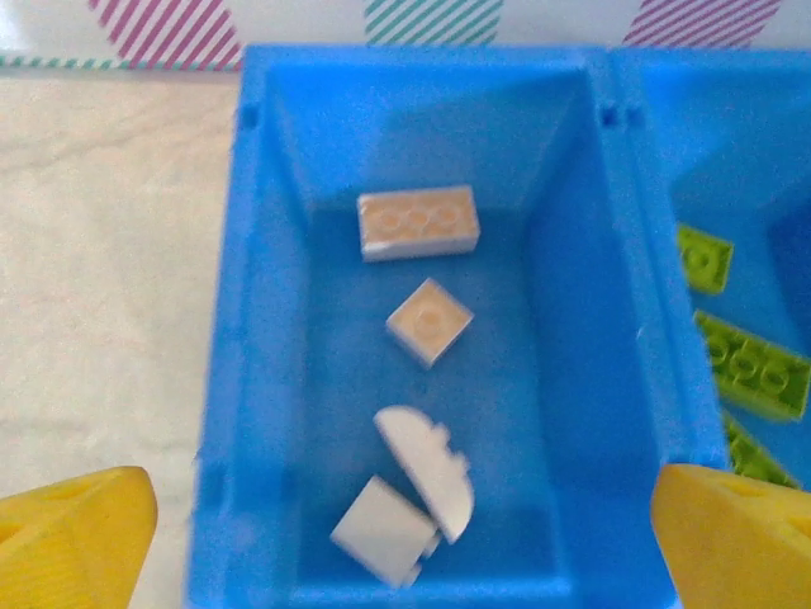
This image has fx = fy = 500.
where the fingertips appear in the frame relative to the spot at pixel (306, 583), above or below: Above
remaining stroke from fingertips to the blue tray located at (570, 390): 11.5 centimetres
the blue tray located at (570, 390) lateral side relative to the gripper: Right
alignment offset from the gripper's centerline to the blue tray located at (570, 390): 7.7 centimetres right and 5.9 centimetres down
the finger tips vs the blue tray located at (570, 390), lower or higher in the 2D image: Lower
